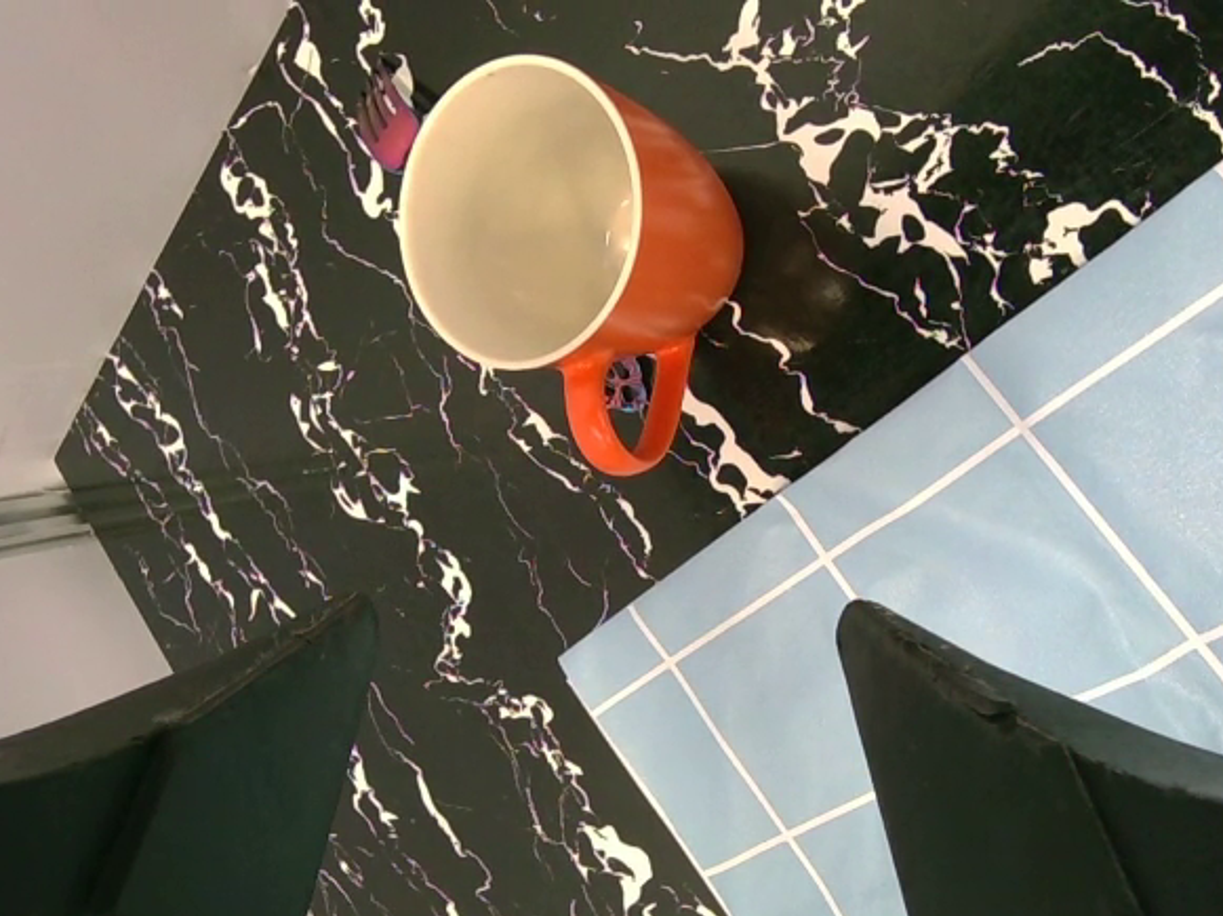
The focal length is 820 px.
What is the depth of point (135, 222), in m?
0.438
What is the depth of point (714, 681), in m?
0.331
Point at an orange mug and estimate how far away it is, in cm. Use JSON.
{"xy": [569, 236], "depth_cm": 30.1}
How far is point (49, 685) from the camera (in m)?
0.529
